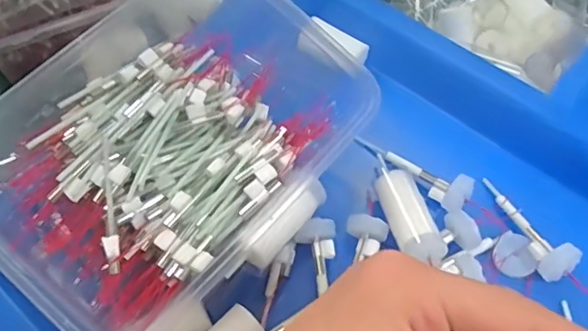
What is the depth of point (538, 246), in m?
0.261
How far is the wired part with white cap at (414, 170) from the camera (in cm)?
28.5
